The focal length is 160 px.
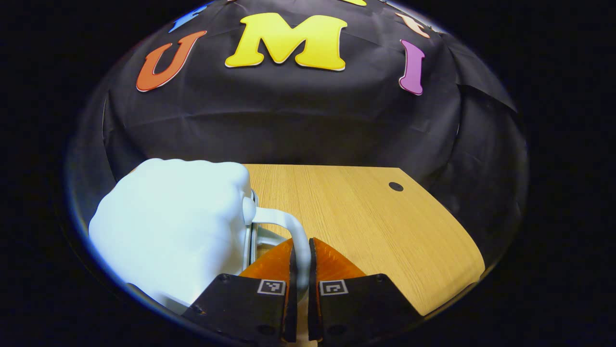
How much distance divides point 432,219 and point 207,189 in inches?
19.56

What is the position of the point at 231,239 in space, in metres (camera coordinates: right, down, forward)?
(-0.057, 0.054, 0.100)

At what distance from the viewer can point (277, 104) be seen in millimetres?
388

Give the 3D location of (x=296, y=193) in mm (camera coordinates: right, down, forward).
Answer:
(-22, 46, 374)

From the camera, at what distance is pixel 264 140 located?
0.450 metres

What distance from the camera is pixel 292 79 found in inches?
13.67

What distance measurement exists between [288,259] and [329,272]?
0.107ft

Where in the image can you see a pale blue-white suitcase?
(173, 221)

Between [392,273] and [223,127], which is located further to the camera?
[223,127]

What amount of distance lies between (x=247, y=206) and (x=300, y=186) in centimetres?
27.1

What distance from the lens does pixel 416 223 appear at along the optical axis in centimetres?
29.5

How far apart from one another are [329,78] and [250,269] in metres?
0.489

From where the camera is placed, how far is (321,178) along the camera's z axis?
44.7 centimetres

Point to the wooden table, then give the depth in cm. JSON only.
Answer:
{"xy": [365, 221], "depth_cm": 30.2}

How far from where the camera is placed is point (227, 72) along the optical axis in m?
0.298

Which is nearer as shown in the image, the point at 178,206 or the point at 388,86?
the point at 178,206

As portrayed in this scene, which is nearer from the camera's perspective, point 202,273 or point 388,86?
point 202,273

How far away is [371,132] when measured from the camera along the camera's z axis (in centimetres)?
47.9

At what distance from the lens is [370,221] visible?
0.995 feet
